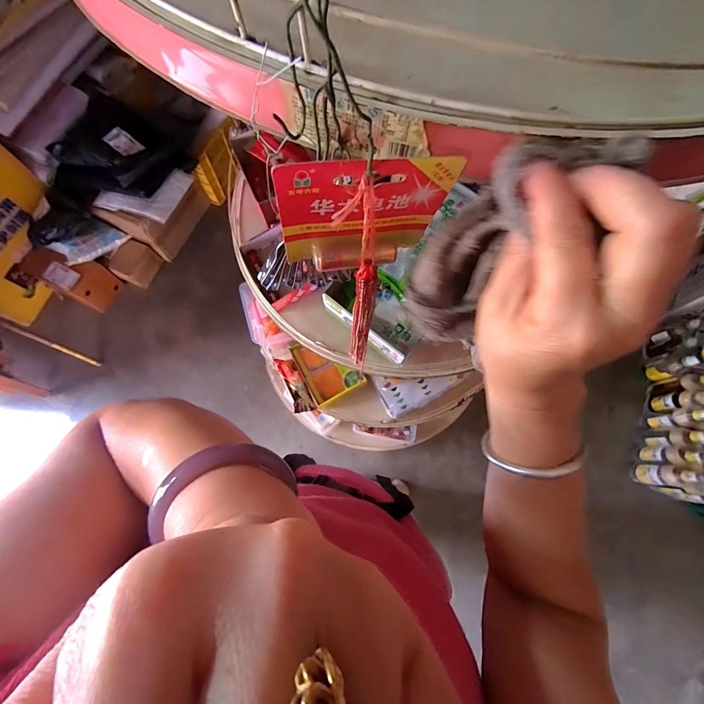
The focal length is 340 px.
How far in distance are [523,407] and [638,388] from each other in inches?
60.81

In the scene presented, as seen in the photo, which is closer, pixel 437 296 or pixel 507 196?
pixel 507 196

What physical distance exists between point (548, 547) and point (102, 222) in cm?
171.4

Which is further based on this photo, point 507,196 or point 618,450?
point 618,450

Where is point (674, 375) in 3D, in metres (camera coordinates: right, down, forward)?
(1.156, 0.085, 1.234)

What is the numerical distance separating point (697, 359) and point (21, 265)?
8.448 ft

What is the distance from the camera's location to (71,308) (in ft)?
5.29

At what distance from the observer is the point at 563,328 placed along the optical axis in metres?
0.14

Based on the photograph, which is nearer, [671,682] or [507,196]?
[507,196]

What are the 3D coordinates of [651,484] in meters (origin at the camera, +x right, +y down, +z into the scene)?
(1.053, 0.466, 1.208)

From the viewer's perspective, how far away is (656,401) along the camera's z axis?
1.30m

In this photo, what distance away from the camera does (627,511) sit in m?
1.23

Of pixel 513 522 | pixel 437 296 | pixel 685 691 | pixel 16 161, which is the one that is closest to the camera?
pixel 437 296

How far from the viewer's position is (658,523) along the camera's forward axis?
1.21 metres

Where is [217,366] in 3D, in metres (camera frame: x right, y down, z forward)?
(-0.568, 0.061, 1.447)

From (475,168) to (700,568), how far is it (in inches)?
67.02

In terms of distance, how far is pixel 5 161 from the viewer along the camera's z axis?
4.004 ft

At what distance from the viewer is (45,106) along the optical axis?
48.55 inches

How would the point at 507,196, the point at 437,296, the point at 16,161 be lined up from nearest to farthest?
the point at 507,196 < the point at 437,296 < the point at 16,161

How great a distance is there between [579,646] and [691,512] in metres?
1.48

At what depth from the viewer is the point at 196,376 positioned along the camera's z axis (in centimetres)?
145.6

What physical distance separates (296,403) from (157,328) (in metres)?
1.02

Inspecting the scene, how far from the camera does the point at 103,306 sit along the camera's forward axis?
1496 millimetres
